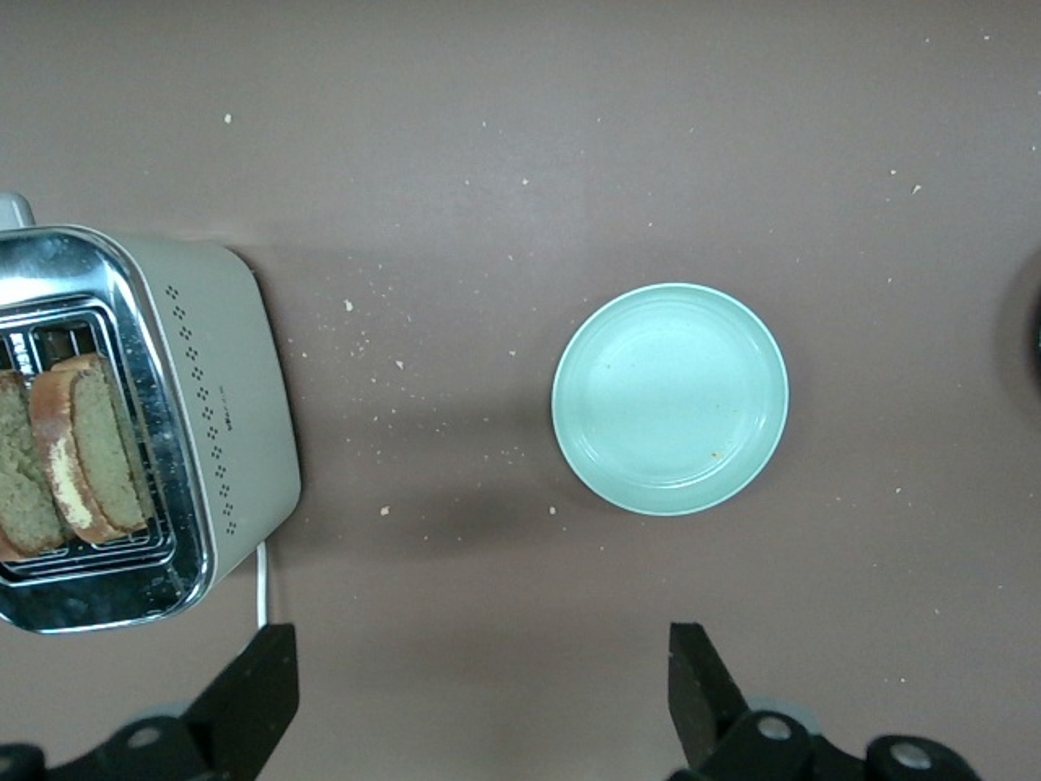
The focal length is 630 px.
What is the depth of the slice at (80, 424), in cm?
34.3
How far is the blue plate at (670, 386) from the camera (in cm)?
53.1
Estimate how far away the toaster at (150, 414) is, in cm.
39.7
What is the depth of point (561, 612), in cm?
58.7
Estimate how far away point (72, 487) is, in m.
0.324
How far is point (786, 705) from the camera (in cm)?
60.4
